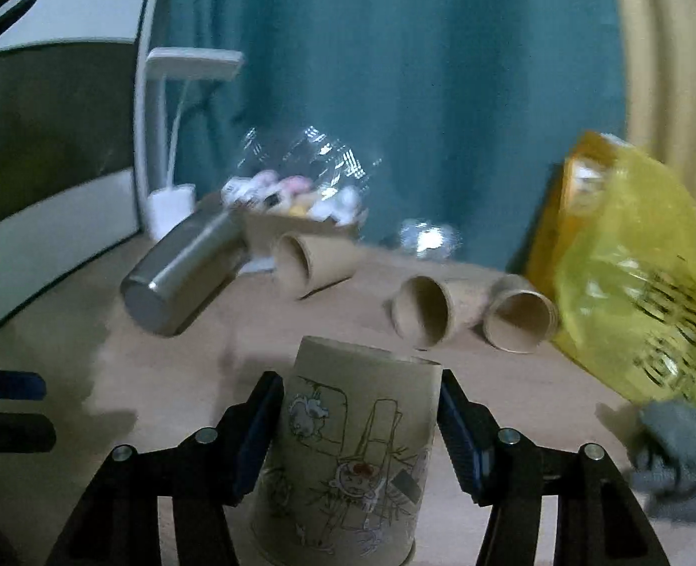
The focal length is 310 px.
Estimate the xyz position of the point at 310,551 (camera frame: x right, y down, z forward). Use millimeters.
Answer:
(-13, 86, 71)

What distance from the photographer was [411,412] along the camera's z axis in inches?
3.16

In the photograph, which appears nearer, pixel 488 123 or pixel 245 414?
pixel 245 414

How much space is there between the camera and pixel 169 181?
0.478m

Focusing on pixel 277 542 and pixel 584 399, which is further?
pixel 584 399

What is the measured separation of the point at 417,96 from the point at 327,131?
0.498ft

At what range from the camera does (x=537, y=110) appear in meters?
0.330

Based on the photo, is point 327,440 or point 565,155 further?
point 565,155

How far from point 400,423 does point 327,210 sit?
1.255 feet

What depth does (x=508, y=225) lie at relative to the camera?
429mm

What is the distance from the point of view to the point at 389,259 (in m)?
0.470

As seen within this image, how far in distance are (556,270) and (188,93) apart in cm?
61.8

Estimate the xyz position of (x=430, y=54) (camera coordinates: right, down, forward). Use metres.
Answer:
(0.121, -0.349, 0.361)

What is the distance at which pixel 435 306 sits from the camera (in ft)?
0.995

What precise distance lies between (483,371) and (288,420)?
0.755 feet

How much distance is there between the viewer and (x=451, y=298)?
24.9 centimetres

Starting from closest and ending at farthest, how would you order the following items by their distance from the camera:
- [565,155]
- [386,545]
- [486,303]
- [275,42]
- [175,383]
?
1. [386,545]
2. [175,383]
3. [486,303]
4. [565,155]
5. [275,42]

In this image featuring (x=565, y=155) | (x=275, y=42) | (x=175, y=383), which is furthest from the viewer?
(x=275, y=42)

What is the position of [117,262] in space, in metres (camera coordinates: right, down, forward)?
(-0.366, -0.038, 0.388)

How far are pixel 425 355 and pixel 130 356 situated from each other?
11.03 inches

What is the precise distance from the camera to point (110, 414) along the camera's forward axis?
0.170m

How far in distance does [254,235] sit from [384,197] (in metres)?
0.217

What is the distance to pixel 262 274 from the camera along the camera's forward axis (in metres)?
0.386
